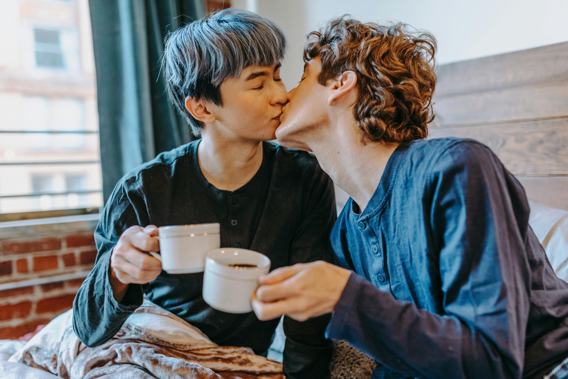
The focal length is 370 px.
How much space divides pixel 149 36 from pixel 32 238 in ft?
4.05

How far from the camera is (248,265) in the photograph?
71 cm

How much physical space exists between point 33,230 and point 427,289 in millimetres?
1929

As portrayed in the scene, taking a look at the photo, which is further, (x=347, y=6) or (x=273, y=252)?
(x=347, y=6)

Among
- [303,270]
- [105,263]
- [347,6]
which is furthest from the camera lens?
[347,6]

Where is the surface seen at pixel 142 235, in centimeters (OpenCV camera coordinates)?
(-29, 9, 77)

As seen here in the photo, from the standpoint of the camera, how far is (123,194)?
3.84ft

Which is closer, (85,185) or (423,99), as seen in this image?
(423,99)

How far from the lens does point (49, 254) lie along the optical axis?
1.94m

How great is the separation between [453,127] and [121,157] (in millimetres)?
1663

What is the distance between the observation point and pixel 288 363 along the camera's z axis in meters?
1.14

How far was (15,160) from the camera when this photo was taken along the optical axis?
7.13 ft

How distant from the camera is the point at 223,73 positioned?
116 cm

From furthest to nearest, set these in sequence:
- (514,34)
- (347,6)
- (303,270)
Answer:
1. (347,6)
2. (514,34)
3. (303,270)

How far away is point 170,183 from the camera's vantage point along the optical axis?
1.21m

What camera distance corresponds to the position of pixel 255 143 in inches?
48.8

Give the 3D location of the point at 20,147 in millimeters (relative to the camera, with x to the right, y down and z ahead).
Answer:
(-1536, -246, 2188)

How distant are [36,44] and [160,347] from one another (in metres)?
2.01

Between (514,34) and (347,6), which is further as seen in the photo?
(347,6)

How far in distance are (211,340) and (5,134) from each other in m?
1.82

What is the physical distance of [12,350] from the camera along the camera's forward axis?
139 centimetres

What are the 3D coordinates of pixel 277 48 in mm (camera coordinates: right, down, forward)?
(-20, -459, 1219)

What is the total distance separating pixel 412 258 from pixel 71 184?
2.23 meters
